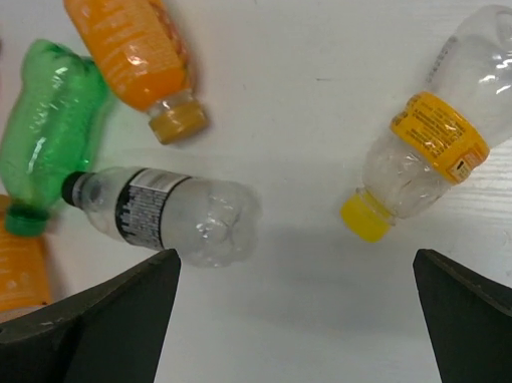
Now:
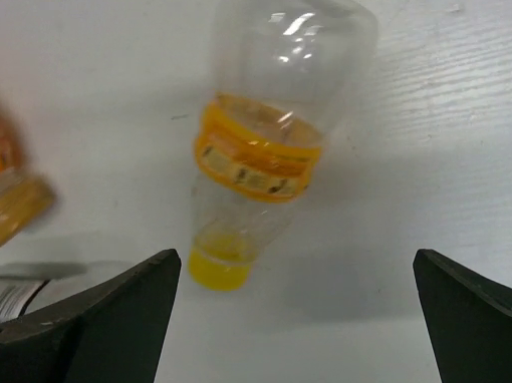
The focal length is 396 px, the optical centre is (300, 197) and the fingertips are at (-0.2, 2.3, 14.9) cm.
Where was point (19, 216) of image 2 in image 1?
[186, 123]
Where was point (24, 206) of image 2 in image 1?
[192, 117]
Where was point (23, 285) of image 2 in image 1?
[172, 175]
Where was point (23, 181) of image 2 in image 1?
[194, 102]
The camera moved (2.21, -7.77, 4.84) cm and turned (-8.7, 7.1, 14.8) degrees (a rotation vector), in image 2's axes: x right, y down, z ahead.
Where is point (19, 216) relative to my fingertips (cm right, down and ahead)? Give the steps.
Same point in image 1: (186, 123)
Lens distortion: small
Without the rotation = (186, 123) rotated by (8.7, -7.1, -14.8) degrees = (101, 95)
Shift in y = 95 − 216 = -121 px
Pixels from centre = 95 − 197 = -102 px
Depth = (focal length × move down − pixels from centre × move ahead) / shift = (396 × (-7.77) − (-102) × 4.84) / (-121) = (-3076.92 − (-493.68)) / (-121) = -2583.24 / (-121) = 21.3 cm
Right of the camera ≈ -15.3 cm
Down from the camera ≈ 1.0 cm
From the fingertips = (right, down, depth) − fingertips = (-15.3, 1.0, 21.3) − (-0.2, 2.3, 14.9) = (-15.1, -1.3, 6.4) cm
Would closing now pinch that exact spot? no
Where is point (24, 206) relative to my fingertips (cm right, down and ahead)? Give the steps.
Same point in image 1: (192, 117)
Lens distortion: small
Without the rotation = (192, 117) rotated by (8.7, -7.1, -14.8) degrees = (105, 87)
Shift in y = 87 − 206 = -119 px
Pixels from centre = 87 − 197 = -110 px
Depth = (focal length × move down − pixels from centre × move ahead) / shift = (396 × (-7.77) − (-110) × 4.84) / (-119) = (-3076.92 − (-532.4)) / (-119) = -2544.52 / (-119) = 21.4 cm
Right of the camera ≈ -15.1 cm
Down from the camera ≈ 0.5 cm
From the fingertips = (right, down, depth) − fingertips = (-15.1, 0.5, 21.4) − (-0.2, 2.3, 14.9) = (-14.9, -1.8, 6.5) cm
Would closing now pinch that exact spot? no
